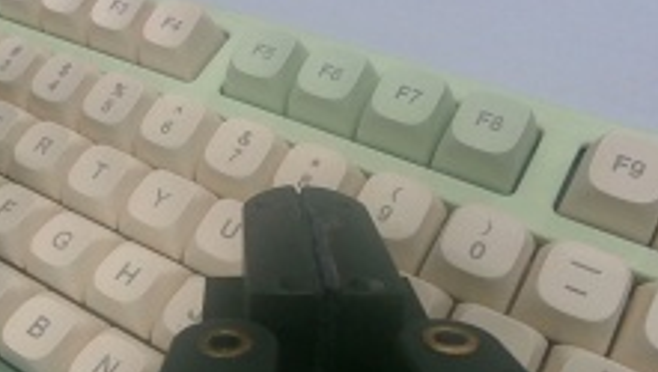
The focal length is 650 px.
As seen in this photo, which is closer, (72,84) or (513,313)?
(513,313)

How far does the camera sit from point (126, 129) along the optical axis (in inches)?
6.14

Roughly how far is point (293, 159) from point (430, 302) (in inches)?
1.70

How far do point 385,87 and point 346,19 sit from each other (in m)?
0.088

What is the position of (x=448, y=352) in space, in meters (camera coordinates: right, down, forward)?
(0.011, 0.016, 0.063)

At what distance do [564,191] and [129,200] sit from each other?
0.313 ft

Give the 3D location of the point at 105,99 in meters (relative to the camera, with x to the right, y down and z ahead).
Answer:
(-0.056, -0.022, 0.159)

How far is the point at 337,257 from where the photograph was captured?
0.238 ft

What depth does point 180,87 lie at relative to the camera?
0.170 m

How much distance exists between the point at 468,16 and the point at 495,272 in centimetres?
12.6

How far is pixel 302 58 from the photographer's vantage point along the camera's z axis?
162 mm

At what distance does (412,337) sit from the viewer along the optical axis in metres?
0.064

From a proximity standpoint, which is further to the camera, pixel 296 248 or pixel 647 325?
pixel 647 325

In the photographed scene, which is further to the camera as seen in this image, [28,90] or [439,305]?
[28,90]

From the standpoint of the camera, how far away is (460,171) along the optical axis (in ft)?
0.478

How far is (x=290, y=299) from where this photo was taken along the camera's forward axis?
66mm

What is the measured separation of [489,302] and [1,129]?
0.124 meters

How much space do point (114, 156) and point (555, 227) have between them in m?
0.099

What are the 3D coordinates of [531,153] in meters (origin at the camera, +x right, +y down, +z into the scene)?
(0.044, -0.007, 0.150)

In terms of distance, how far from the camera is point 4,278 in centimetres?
13.3

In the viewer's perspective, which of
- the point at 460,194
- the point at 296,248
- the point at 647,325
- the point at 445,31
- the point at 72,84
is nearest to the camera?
the point at 296,248

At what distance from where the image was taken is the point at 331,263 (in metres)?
0.071

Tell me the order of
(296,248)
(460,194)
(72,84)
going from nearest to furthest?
(296,248), (460,194), (72,84)
